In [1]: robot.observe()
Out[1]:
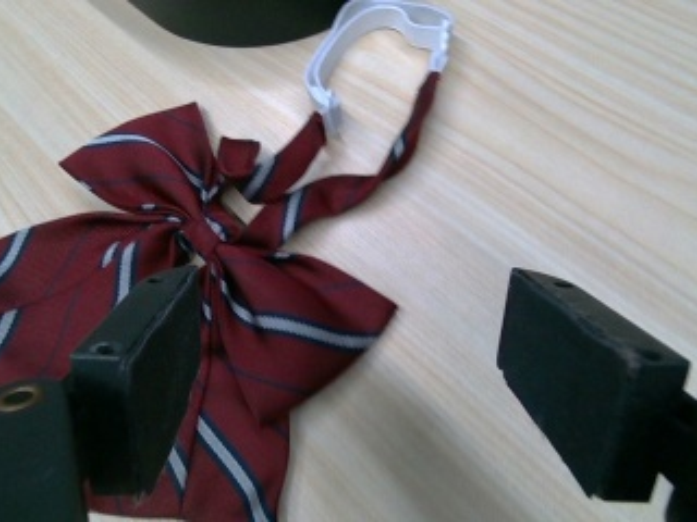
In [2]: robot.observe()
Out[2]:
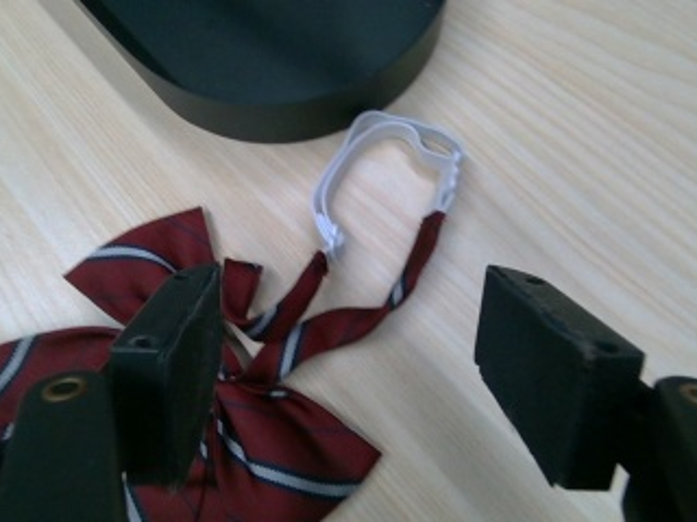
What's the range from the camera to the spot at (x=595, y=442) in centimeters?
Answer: 7.5 cm.
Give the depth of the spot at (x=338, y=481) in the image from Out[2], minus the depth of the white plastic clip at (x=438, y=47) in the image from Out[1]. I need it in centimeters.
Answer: -3.1 cm.
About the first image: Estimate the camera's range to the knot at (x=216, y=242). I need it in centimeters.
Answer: 15.7 cm.
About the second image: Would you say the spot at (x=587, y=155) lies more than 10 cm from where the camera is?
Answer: Yes.
